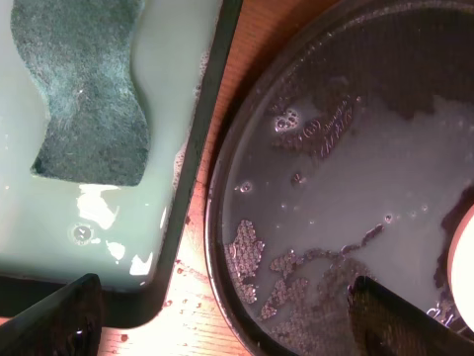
Aligning with the sponge. Lateral correction? Vertical correction, in millimeters? Digits only. Count right and up as positive. -88, +66
Robot self-check: advance 70 millimetres in gripper direction; still short of the sponge? yes
